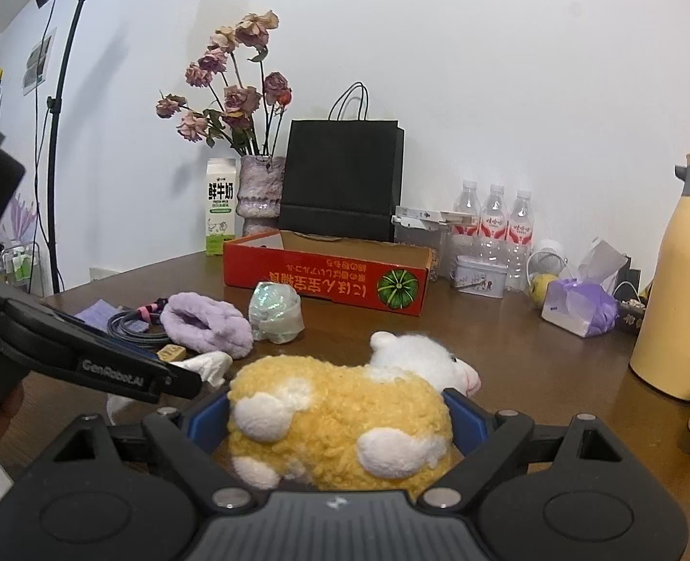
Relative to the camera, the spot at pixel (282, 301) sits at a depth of 379 millimeters.
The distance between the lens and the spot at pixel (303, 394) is 116 millimeters.
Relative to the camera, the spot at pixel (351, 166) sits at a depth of 742 millimeters.
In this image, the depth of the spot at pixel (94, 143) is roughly 1127 millimeters.
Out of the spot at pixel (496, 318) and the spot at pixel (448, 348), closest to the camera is the spot at pixel (448, 348).
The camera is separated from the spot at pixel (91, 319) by 351 millimeters.
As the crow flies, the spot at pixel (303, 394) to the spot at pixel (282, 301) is 269 millimeters.
